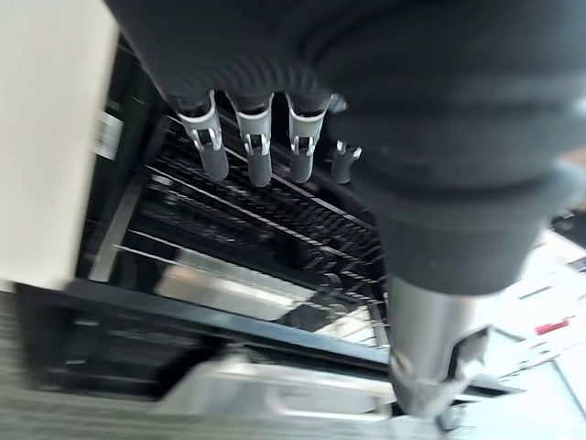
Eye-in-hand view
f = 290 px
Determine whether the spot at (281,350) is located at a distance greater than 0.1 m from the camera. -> yes
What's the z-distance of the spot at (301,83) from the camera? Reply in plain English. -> The range from the camera to the spot at (301,83) is 0.070 m.
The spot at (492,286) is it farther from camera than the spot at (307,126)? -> no
